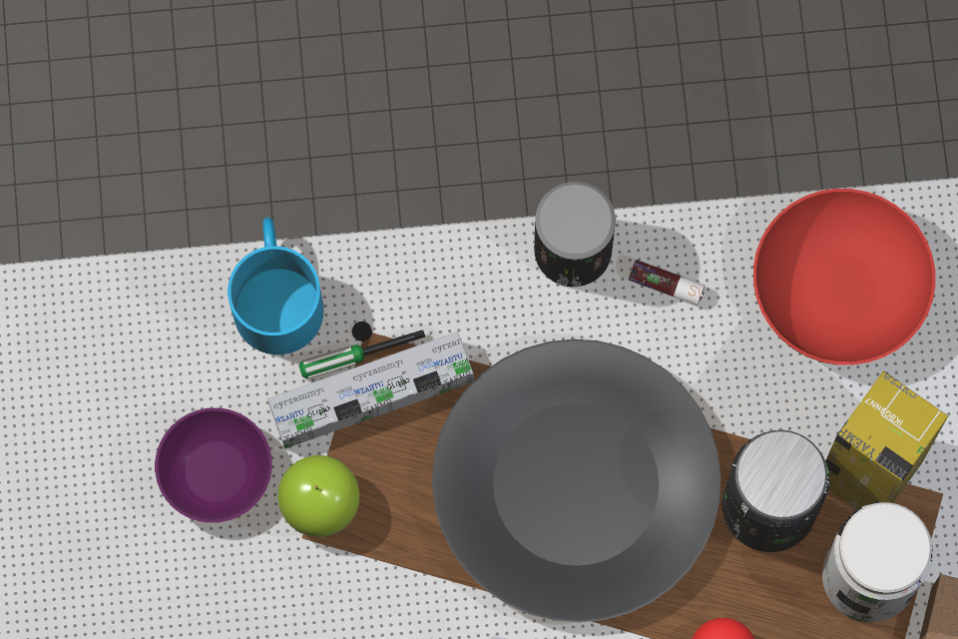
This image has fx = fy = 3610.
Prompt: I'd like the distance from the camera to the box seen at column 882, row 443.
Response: 3.17 metres

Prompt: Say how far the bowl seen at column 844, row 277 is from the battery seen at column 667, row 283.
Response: 0.17 metres

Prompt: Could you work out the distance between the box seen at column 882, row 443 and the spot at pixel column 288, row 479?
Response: 0.55 metres

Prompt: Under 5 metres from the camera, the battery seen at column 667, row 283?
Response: yes

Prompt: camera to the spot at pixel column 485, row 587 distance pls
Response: 3.32 metres

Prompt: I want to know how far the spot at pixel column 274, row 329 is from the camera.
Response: 3.40 metres

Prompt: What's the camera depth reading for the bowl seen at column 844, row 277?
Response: 3.41 metres

